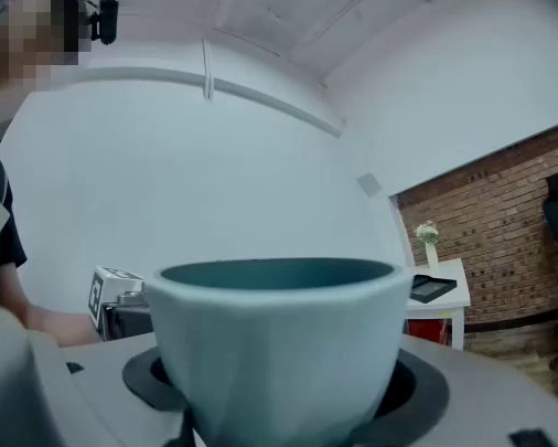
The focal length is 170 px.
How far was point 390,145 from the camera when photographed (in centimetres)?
124.4

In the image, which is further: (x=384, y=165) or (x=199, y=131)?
(x=384, y=165)

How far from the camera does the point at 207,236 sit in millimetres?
549

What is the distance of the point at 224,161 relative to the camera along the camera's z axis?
2.225 feet

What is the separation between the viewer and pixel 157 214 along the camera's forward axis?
1.539ft

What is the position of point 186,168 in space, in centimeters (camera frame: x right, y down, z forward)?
(-34.4, -21.1, 57.1)

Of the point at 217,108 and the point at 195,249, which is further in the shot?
the point at 217,108

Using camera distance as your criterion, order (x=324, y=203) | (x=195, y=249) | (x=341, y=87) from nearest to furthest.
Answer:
(x=195, y=249)
(x=324, y=203)
(x=341, y=87)

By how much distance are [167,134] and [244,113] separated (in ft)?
1.53

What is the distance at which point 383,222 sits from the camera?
1.32 meters

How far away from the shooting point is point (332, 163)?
1217 millimetres

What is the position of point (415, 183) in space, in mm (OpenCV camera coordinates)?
(1104, -343, 1125)

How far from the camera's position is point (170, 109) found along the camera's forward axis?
23.12 inches

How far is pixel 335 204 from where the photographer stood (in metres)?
1.06

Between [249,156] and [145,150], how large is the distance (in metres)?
0.45

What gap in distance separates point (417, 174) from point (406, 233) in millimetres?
532

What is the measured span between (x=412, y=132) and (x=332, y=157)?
74.1 cm

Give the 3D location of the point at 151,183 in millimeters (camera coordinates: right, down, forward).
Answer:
(-427, -140, 480)

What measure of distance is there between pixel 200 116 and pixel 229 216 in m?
0.51

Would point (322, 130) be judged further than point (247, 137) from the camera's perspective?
Yes

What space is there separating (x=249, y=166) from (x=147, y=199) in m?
0.45

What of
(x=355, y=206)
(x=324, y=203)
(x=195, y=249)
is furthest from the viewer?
(x=355, y=206)

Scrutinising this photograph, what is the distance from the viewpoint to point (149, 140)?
0.51m
